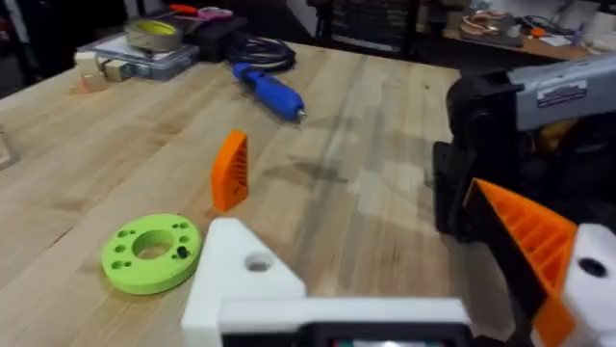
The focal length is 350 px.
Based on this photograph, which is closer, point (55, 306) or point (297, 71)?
point (55, 306)

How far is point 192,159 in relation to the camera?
48.1 centimetres

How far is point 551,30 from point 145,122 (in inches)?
80.28

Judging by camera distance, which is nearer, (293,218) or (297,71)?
(293,218)

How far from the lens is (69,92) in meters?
0.611

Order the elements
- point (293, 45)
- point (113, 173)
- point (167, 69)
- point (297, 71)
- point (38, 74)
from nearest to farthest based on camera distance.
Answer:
point (113, 173) < point (167, 69) < point (297, 71) < point (293, 45) < point (38, 74)

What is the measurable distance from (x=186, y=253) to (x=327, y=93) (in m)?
0.454

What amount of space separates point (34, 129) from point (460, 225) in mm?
591

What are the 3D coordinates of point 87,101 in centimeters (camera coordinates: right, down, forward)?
(-36.6, -12.6, 58.7)

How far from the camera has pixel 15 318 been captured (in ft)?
0.947

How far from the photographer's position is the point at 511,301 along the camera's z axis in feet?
1.115

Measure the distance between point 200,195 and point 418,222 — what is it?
0.264m

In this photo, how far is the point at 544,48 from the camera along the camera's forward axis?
5.178ft

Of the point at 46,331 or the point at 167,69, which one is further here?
the point at 167,69

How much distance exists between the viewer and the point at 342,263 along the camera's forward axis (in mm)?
361

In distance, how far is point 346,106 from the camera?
0.649m

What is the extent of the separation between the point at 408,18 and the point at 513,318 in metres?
1.601

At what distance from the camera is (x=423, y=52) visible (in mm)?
1733

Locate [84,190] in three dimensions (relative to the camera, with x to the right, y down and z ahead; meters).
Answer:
(-0.262, 0.016, 0.416)

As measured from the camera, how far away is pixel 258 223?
1.298 feet

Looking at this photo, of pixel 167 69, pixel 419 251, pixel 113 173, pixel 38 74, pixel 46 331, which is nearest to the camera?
pixel 46 331

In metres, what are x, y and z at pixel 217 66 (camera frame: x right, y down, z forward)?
(-0.189, -0.236, 0.752)

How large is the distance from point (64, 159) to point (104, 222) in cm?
14.7
